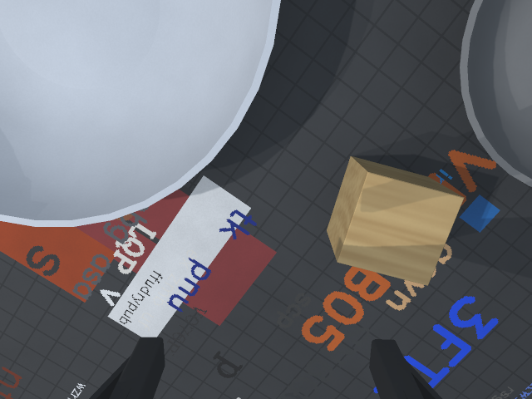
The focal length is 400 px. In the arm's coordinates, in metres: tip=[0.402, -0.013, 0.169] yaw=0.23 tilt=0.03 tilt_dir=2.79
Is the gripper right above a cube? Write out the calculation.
Cube: pixel (391, 220)
Where the gripper would land: (273, 218)
Error right in the image ≈ 0.051 m
Error up in the image ≈ 0.014 m
Image right, in the arm's axes = (cos(yaw), sin(yaw)) = (cos(0.23), sin(0.23)) = (0.974, 0.228)
Image up, in the arm's axes = (-sin(yaw), cos(yaw)) = (-0.228, 0.974)
Move = error right × image right + error up × image up = 0.051 × (0.974, 0.228) + 0.014 × (-0.228, 0.974) = (0.046, 0.025) m
Target = tip + move = (0.402, -0.013) + (0.046, 0.025) = (0.448, 0.012) m
Distance to move = √(0.046² + 0.025²) = 0.052 m
Lined up (within 0.02 m)? 0.052 ≥ 0.02, so no
